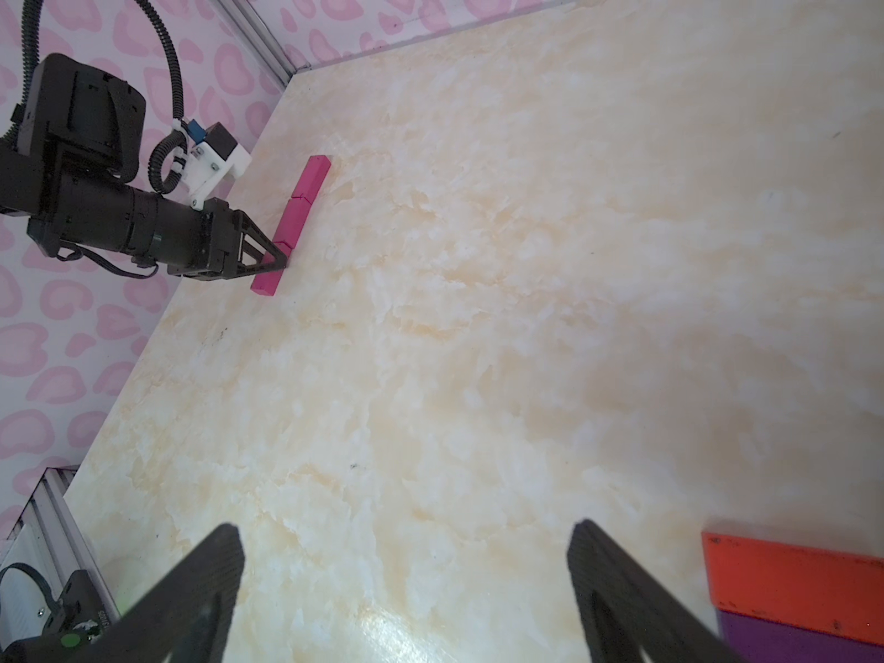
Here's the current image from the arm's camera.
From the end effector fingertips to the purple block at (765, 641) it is 18.7cm.
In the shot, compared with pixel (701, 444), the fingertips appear lower.
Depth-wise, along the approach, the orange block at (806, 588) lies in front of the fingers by 3.6cm.
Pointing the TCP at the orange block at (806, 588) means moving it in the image down.
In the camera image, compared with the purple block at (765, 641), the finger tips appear higher.
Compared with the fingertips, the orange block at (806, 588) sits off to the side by 17.6cm to the right.
